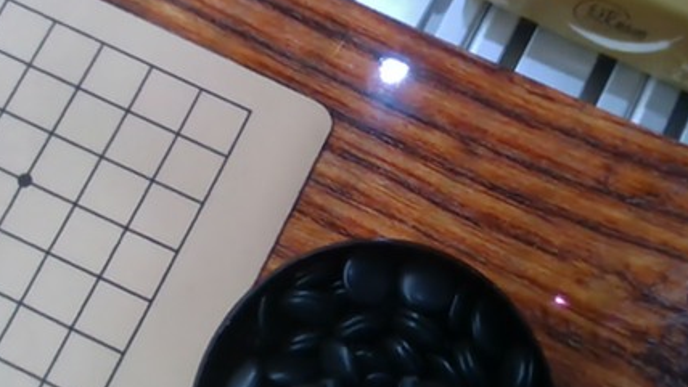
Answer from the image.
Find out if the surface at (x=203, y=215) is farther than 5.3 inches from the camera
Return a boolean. True
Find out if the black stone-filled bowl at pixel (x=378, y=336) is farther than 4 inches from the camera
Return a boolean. True
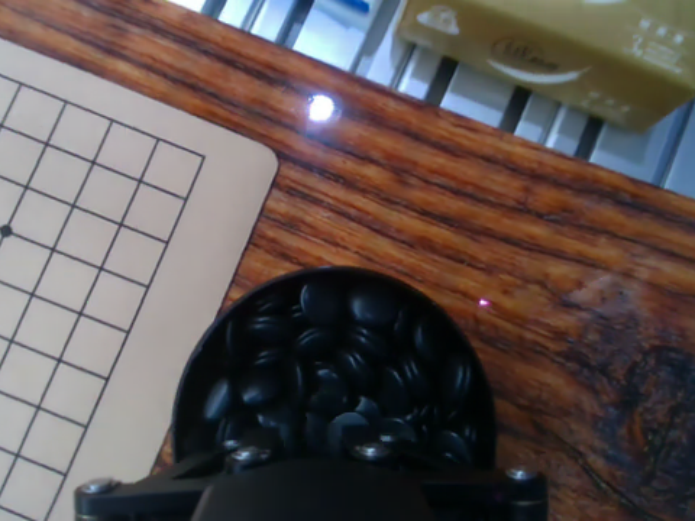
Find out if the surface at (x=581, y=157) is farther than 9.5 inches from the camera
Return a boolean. True
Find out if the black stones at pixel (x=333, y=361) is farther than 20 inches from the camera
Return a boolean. False
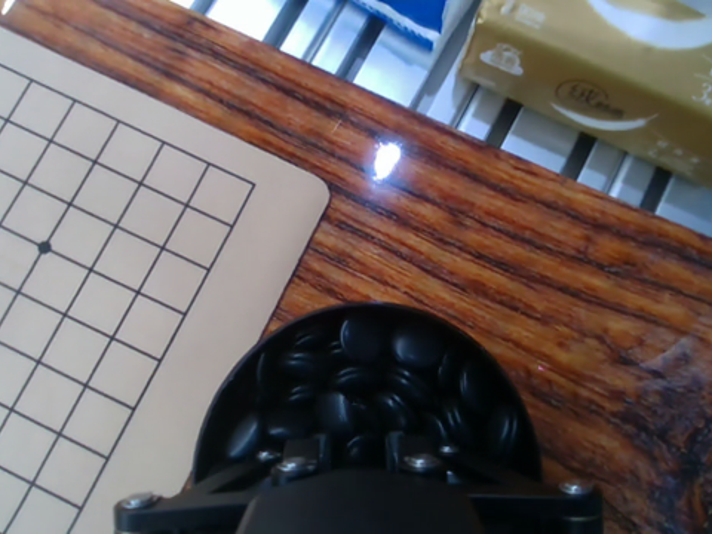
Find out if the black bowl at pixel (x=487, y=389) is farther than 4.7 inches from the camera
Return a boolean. True
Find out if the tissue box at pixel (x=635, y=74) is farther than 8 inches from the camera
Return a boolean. True
